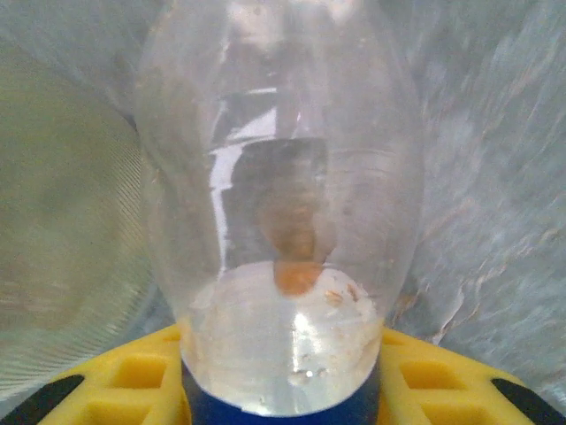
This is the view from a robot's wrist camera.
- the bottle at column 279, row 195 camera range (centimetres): 20.5
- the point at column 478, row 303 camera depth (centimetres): 19.2
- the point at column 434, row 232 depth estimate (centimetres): 20.4
